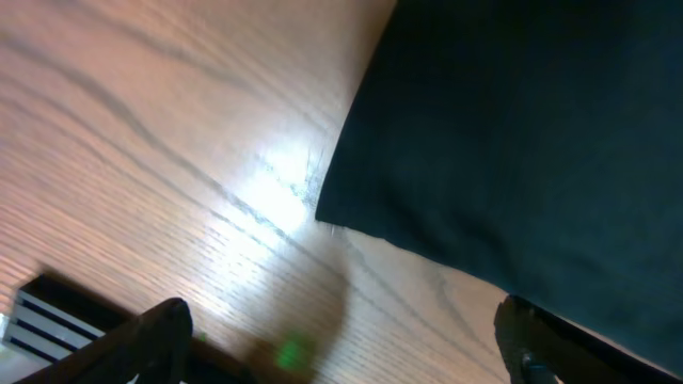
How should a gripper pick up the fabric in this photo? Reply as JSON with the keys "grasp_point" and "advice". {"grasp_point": "the exposed corner of the cloth", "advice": "Pinch the corner gently between the fingers, then lift slowly so the cloth doesn't slip or bunch up."}
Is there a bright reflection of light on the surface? Yes, a bright patch of light is reflected on the surface.
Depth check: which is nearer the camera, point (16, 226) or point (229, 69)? point (229, 69)
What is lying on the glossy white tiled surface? It isn't white tile; it's brown wood grain, with a dark cloth on it.
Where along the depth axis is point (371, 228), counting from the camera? 228 mm
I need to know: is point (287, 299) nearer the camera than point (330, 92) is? nope
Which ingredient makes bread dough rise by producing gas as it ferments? Yeast
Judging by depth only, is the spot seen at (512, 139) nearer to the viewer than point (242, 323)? yep
